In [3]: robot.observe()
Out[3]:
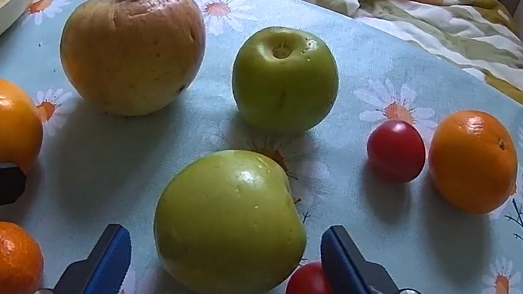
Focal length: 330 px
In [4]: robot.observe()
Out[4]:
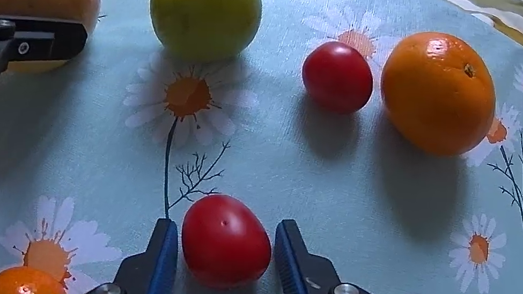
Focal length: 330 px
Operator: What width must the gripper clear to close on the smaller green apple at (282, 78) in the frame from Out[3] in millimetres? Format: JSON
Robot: {"answer_mm": 50}
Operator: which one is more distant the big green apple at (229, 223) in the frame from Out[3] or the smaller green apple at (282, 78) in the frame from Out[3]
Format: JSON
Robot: {"answer": "smaller green apple"}
